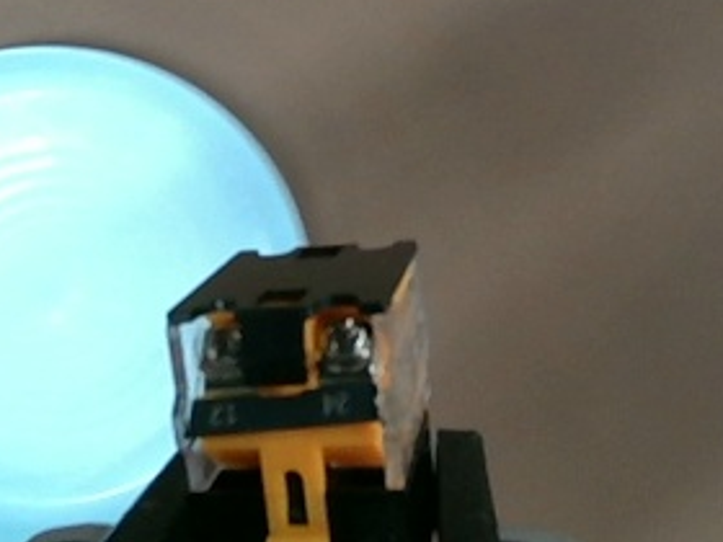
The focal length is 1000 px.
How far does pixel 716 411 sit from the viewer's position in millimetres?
441

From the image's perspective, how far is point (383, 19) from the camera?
385 mm

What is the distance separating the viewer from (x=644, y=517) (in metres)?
0.443

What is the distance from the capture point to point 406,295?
14.6cm

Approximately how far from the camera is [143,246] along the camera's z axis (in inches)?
14.89

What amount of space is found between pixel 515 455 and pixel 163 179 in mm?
184

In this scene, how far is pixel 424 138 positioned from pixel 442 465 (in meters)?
0.260

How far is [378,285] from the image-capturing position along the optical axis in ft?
0.461

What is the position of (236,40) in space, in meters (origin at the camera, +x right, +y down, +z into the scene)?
(-0.048, -0.088, 0.376)

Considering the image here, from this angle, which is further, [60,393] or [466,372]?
[466,372]

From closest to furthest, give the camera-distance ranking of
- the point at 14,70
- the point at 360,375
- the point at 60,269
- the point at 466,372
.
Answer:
the point at 360,375 → the point at 14,70 → the point at 60,269 → the point at 466,372

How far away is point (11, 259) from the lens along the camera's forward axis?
14.60 inches

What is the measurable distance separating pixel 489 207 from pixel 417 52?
0.228 ft

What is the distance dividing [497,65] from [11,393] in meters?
0.224

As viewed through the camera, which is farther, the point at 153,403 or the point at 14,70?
the point at 153,403

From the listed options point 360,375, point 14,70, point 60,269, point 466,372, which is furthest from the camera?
point 466,372

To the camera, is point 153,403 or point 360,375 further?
point 153,403

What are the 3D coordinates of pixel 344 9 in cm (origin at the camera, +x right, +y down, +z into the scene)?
(-0.7, -10.2, 38.1)

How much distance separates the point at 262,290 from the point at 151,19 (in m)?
0.259

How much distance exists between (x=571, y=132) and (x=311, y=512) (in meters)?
0.305

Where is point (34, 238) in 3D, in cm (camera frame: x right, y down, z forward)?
(-11.9, -1.3, 37.1)

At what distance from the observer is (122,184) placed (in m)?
0.372

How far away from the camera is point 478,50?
0.394 metres
